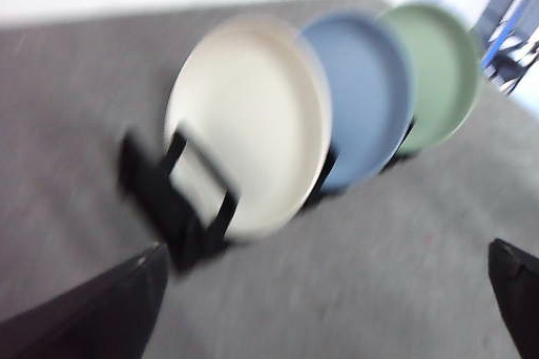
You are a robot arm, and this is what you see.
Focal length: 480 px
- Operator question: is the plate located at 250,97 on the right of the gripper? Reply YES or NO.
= NO
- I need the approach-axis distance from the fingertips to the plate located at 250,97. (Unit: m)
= 0.374
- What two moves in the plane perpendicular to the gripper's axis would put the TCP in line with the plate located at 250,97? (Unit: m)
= left: 0.082, then down: 0.039
